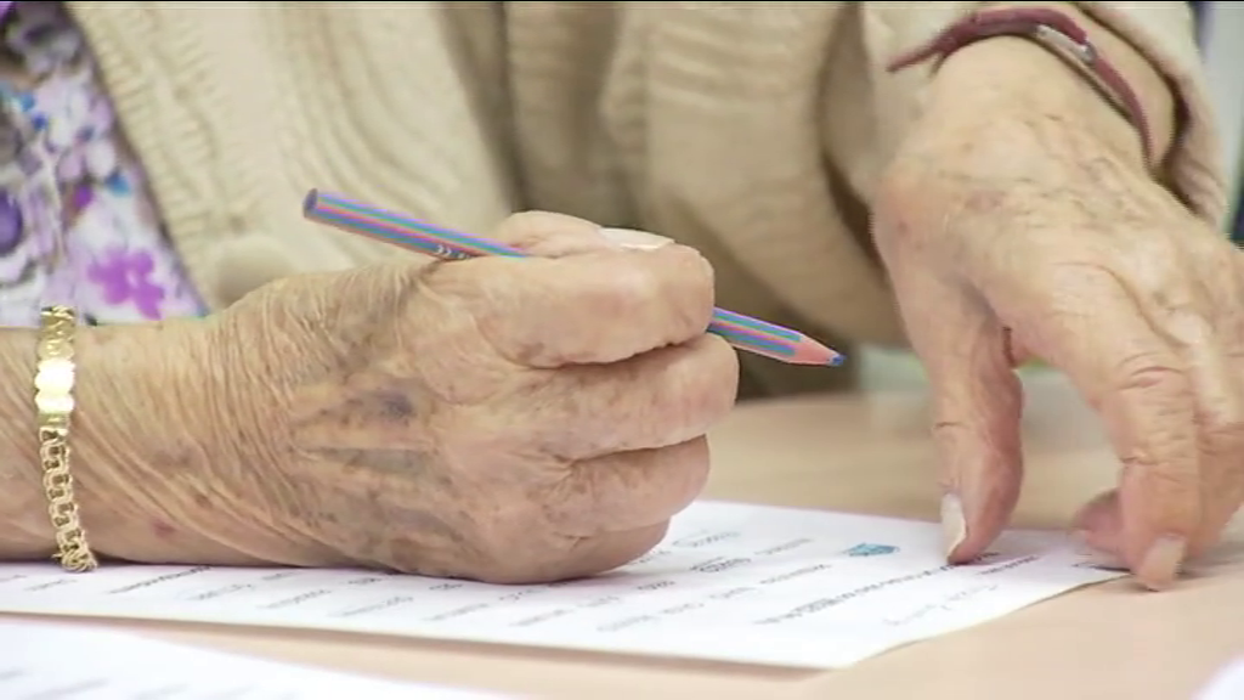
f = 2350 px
Hey, which is nearer the camera, the surface at (5, 221) or the striped colored pencil seen at (481, 246)?
=> striped colored pencil seen at (481, 246)
Hey, which is nearer the camera, the surface at (96, 204) or the surface at (646, 492)?
=> surface at (646, 492)
What distance separates the gold chain bracelet from the camera in meters?
=> 0.678
Along the viewing direction, how far away is the surface at (382, 447) in meters?
=> 0.653
